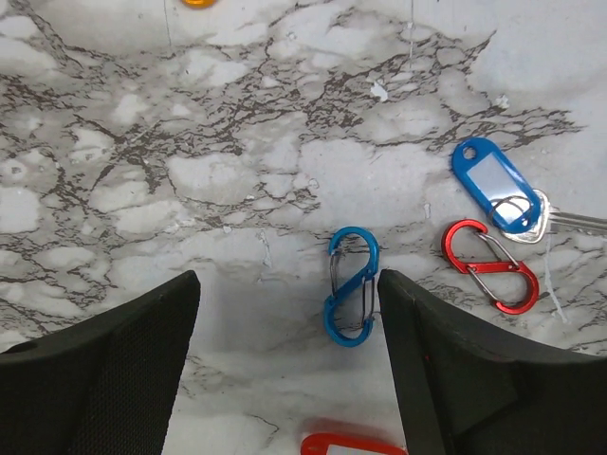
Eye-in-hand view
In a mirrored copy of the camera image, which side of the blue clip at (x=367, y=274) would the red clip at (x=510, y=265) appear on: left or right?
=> Left
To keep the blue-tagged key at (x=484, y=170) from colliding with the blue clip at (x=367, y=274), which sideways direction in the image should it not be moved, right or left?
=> Left
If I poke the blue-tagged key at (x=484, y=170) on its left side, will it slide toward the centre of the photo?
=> No
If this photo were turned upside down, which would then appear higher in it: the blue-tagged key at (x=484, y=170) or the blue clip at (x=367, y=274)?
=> The blue clip
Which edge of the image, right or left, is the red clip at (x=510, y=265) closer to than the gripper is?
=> Right
